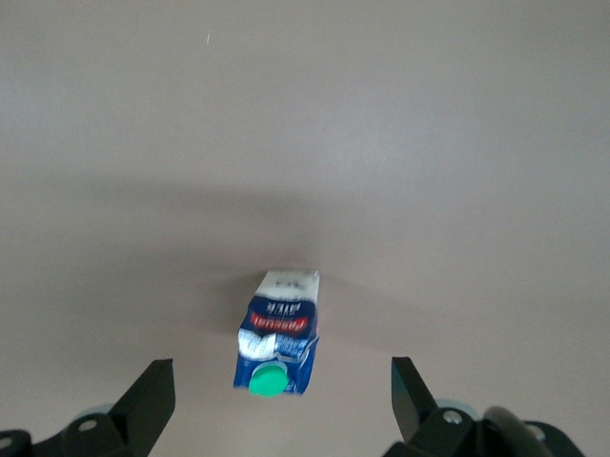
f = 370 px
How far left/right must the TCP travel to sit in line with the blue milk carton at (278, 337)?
left by 1.3 centimetres
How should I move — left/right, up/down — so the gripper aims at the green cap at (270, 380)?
left by 2.1 centimetres, down by 9.5 centimetres
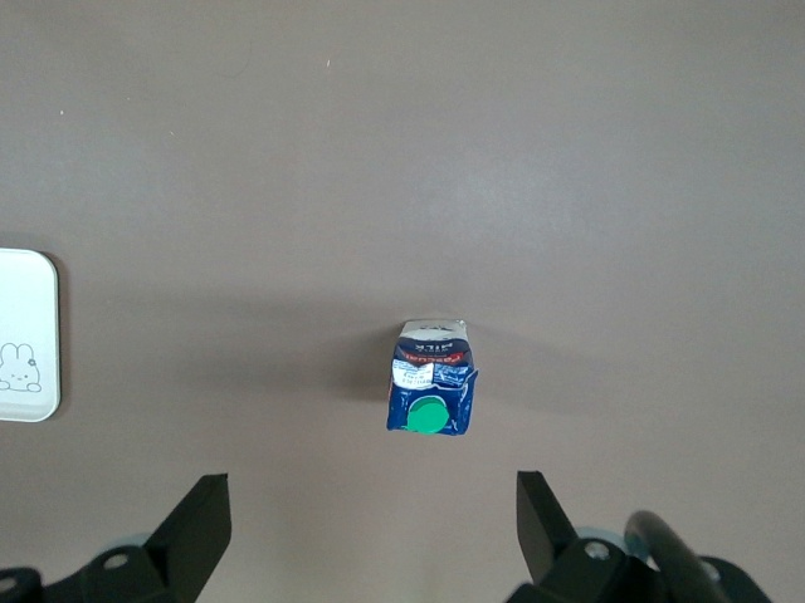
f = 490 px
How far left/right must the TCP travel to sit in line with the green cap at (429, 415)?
right by 3.3 centimetres
